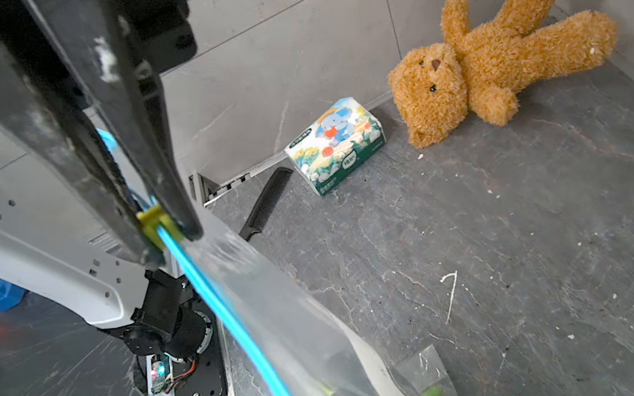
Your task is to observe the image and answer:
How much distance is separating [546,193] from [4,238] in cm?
58.7

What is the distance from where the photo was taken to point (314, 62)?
0.734 meters

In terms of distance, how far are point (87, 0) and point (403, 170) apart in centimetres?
53.2

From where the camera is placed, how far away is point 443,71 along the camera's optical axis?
0.563 m

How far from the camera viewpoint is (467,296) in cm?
47.0

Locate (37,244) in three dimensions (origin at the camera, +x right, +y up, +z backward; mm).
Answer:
(-253, -45, -429)

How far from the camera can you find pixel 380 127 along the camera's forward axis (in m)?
0.637

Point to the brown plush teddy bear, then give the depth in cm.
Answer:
[492, 52], 56.5 cm

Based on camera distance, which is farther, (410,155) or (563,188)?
(410,155)

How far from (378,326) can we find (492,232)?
194 millimetres

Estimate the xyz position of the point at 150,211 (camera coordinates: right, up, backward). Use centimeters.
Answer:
(-5.0, -0.5, -13.8)

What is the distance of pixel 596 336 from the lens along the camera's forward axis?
1.246 ft

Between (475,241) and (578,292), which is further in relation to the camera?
(475,241)

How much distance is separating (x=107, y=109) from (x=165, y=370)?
538 millimetres

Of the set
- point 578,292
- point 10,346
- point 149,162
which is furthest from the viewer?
point 10,346

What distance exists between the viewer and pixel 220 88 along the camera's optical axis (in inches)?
28.71

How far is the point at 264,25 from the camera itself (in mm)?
678

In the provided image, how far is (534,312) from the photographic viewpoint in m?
0.423
